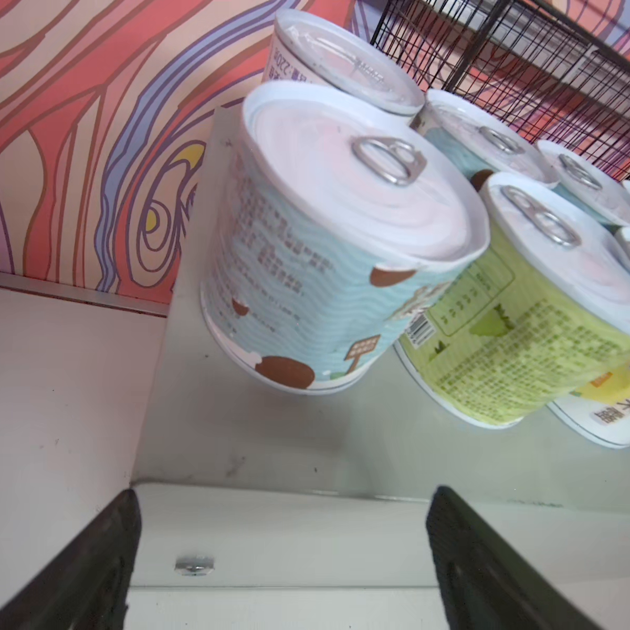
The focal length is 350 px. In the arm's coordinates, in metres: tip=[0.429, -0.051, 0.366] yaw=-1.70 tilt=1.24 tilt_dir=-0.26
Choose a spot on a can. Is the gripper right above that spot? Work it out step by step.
Can: pixel (546, 313)
Spot straight below the gripper: (149, 623)
Offset right in the image ≈ 0.070 m
Offset up in the image ≈ 0.047 m
Image right, in the arm's axes = (cos(yaw), sin(yaw)) = (cos(-1.70), sin(-1.70)) = (-0.129, -0.992)
Image up, in the arm's axes = (-sin(yaw), cos(yaw)) = (0.992, -0.129)
Move = offset right * image right + offset up * image up = 0.070 * (-0.129, -0.992) + 0.047 * (0.992, -0.129) = (0.038, -0.076) m
New position = tip + move = (0.429, -0.051) + (0.038, -0.076) = (0.467, -0.127) m
Length of the move = sqrt(0.038^2 + (-0.076)^2) = 0.085 m
Lined up (within 0.02 m)? 0.085 >= 0.02, so no
